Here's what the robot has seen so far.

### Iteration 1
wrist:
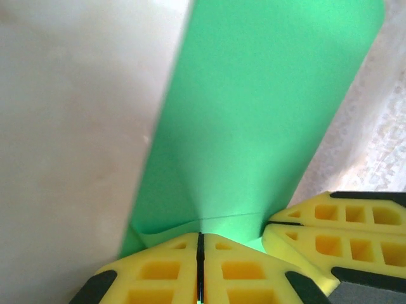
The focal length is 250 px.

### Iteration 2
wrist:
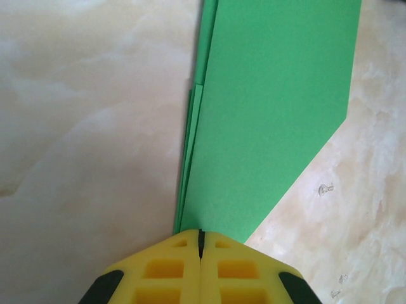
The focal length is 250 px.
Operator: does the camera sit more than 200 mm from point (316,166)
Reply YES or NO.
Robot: NO
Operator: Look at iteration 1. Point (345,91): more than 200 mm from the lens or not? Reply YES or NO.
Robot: NO
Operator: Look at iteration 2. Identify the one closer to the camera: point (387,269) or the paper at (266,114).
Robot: Looks like the paper at (266,114).
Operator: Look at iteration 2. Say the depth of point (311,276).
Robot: That's 141 mm.
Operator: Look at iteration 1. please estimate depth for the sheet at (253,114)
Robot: The camera is 88 mm from the sheet at (253,114).
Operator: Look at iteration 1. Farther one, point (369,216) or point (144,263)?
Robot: Probably point (369,216).
